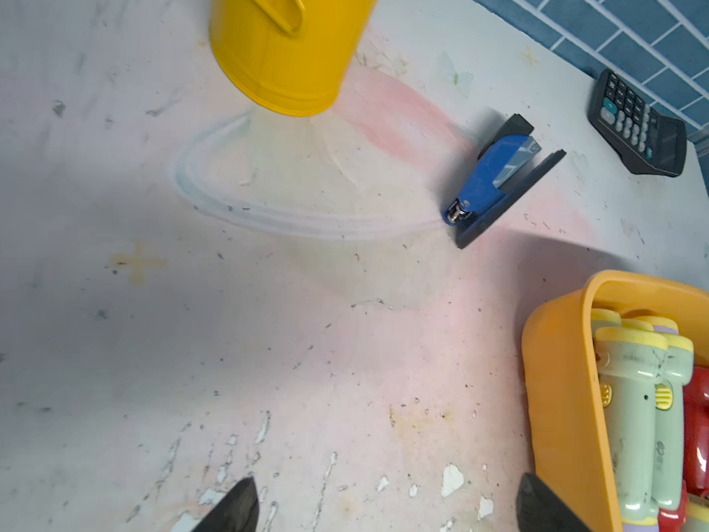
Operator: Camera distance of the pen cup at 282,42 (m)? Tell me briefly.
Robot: It's roughly 0.199 meters from the lens.
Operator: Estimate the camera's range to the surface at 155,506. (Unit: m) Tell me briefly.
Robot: Estimated at 0.162 meters.
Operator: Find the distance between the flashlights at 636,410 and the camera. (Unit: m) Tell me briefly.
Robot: It's 0.229 meters away.
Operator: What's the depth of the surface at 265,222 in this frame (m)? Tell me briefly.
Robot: 0.219 meters, roughly.
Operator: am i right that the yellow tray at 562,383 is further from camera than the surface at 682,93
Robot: no
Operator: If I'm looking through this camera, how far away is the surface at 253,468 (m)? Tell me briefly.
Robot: I'd say 0.180 meters.
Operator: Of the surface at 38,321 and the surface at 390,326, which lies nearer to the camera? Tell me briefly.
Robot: The surface at 38,321.
